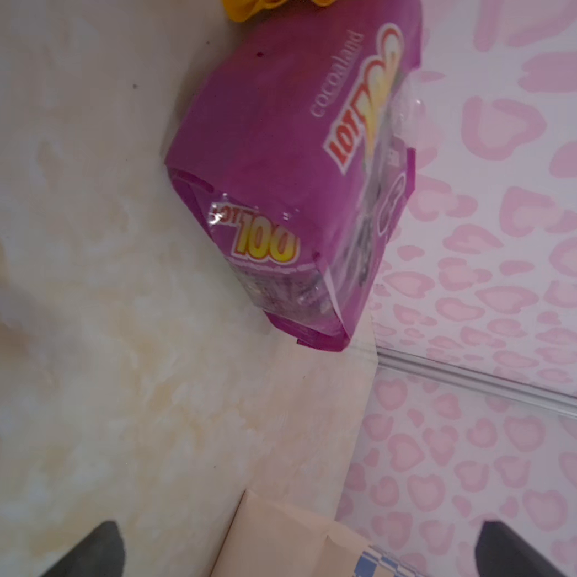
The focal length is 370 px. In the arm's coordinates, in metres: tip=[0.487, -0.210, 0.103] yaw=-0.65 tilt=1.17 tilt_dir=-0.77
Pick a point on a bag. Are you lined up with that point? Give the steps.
Bag: at (290, 155)
Spot straight below the gripper: (43, 433)
Offset right in the image ~ 0.089 m
Offset up in the image ~ 0.070 m
Image right, in the arm's axes = (cos(yaw), sin(yaw)) = (cos(-0.65), sin(-0.65)) = (0.796, -0.605)
Image up, in the arm's axes = (-sin(yaw), cos(yaw)) = (0.605, 0.796)
Move = offset right * image right + offset up * image up = 0.089 * (0.796, -0.605) + 0.070 * (0.605, 0.796) = (0.113, 0.002) m
Target = tip + move = (0.487, -0.210) + (0.113, 0.002) = (0.600, -0.208) m
Distance to move = sqrt(0.113**2 + 0.002**2) = 0.113 m
Lined up (within 0.02 m)? 0.113 >= 0.02, so no
